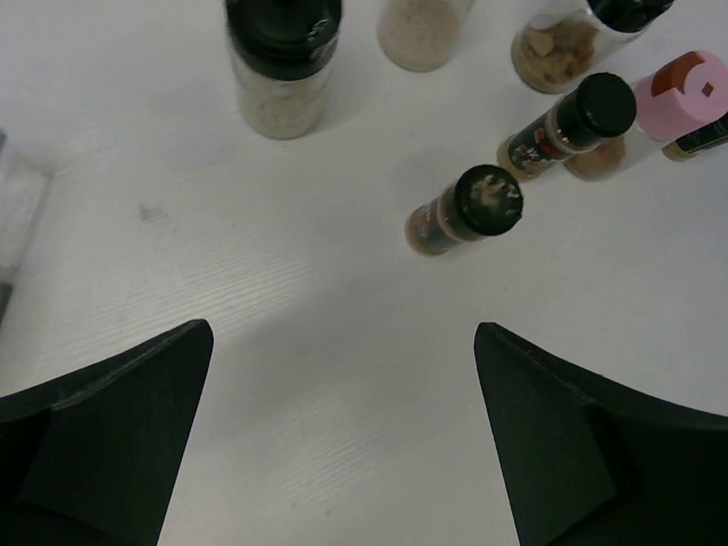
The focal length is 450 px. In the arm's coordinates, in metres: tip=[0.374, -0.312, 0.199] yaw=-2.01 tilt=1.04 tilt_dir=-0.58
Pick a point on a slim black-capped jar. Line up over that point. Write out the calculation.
Slim black-capped jar: at (464, 212)
Going straight down, the gripper lands at: (297, 336)
Gap right in the image ≈ 0.079 m
Gap up in the image ≈ 0.066 m
Image right, in the arm's axes = (cos(yaw), sin(yaw)) = (cos(-2.01), sin(-2.01)) = (-0.425, -0.905)
Image up, in the arm's axes = (-sin(yaw), cos(yaw)) = (0.905, -0.425)
Move = gap right · image right + gap up · image up = 0.079 · (-0.425, -0.905) + 0.066 · (0.905, -0.425) = (0.026, -0.100) m
New position = tip + move = (0.374, -0.312) + (0.026, -0.100) = (0.400, -0.412) m
Distance to move = √(0.026² + (-0.100)²) = 0.103 m
Lined up before moving (within 0.02 m)? 0.103 ≥ 0.02, so no
